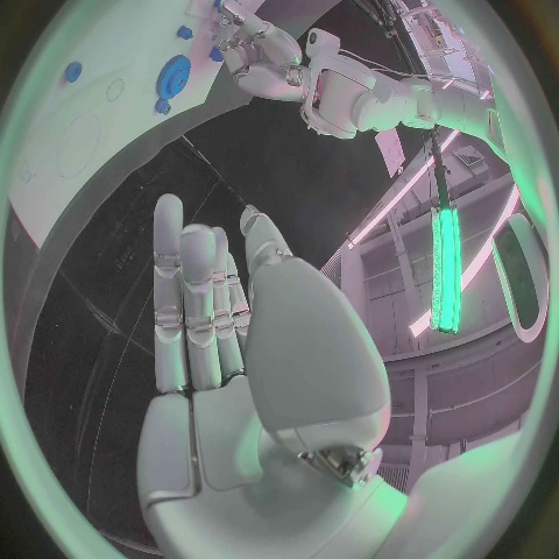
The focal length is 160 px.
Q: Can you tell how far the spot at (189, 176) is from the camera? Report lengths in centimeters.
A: about 71.1 cm
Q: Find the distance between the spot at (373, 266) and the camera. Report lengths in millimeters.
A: about 2767 mm
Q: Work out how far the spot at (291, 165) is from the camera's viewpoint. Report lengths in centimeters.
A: about 87.9 cm
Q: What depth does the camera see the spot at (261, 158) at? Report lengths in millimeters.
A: about 841 mm
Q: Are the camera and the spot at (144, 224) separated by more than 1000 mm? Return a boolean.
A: false
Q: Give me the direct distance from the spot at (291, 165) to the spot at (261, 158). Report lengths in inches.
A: about 7.5 in
